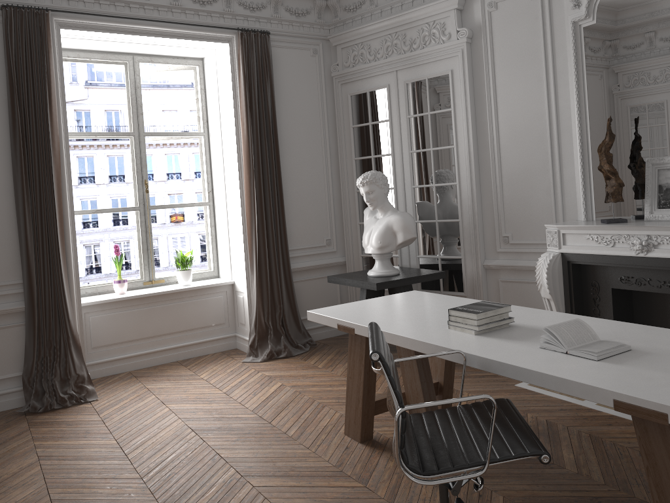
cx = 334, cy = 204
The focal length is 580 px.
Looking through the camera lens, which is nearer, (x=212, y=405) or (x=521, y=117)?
(x=212, y=405)

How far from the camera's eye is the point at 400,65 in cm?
551

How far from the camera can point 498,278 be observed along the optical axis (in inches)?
199

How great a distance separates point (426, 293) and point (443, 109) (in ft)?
6.42

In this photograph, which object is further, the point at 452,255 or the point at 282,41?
the point at 282,41

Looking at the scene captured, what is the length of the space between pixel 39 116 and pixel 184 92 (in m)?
4.31

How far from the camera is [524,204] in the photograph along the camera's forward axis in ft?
15.9

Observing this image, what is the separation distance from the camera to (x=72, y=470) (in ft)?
10.9

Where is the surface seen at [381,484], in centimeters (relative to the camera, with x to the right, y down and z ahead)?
(23, 141, 291)

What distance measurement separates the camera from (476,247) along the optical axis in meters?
5.09

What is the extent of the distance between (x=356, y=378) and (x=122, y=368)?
2.83m

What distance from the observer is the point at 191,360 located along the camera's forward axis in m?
5.53

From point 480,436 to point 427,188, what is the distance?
11.3ft

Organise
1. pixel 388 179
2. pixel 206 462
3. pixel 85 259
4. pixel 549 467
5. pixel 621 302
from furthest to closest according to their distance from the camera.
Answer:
pixel 85 259 → pixel 388 179 → pixel 621 302 → pixel 206 462 → pixel 549 467

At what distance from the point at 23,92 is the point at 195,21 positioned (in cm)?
164

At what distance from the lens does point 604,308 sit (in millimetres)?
4096

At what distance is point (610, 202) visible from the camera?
4034 millimetres

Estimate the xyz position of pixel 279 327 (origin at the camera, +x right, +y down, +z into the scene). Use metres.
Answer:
(-0.53, 1.17, 5.52)

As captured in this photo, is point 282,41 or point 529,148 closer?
point 529,148

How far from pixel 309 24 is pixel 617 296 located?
3894 mm

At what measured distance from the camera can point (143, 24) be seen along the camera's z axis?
16.7 feet

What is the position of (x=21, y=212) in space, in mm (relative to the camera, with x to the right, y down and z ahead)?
(-2438, 62, 4494)

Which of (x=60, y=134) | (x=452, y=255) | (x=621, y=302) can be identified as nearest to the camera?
(x=621, y=302)
